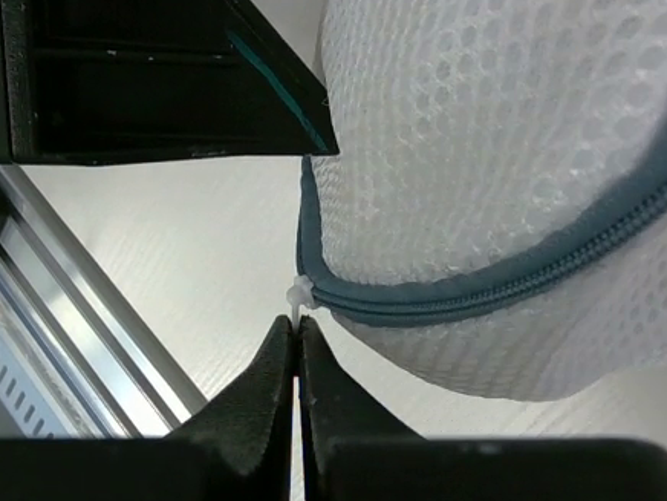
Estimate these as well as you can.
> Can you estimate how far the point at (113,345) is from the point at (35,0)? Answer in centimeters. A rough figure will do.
24 centimeters
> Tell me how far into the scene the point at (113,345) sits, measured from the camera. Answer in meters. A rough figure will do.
0.32 meters
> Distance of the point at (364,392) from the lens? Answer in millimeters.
99 millimeters
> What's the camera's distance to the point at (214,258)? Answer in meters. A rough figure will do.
0.28 meters
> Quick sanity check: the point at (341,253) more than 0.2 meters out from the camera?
no
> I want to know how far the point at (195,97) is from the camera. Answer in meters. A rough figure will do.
0.14 meters
